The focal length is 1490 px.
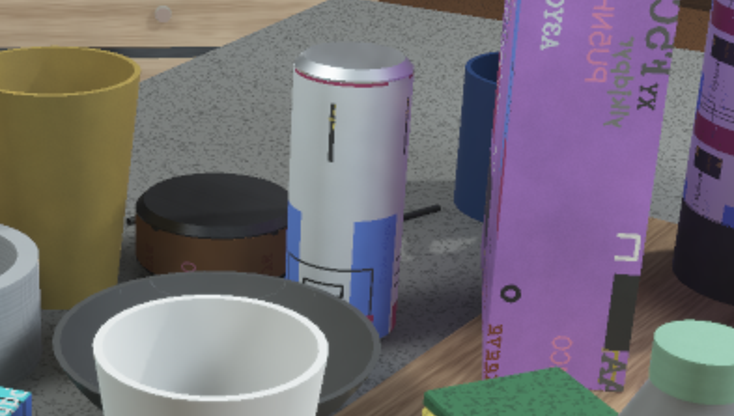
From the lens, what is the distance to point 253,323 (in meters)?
0.521

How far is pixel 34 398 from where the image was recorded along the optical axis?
2.066 feet

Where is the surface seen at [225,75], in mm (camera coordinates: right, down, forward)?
(-104, -97, 1092)

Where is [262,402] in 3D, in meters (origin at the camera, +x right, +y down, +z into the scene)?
(-0.032, 0.060, 0.458)

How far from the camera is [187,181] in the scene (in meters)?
0.785

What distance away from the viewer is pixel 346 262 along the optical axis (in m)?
0.670

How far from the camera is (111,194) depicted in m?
0.701

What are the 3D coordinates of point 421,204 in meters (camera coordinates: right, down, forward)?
(0.031, -0.002, 0.871)

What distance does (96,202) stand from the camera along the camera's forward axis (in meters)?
0.695

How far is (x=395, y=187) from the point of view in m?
0.669

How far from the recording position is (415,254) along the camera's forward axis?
2.627 feet

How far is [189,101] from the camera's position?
1.029 m
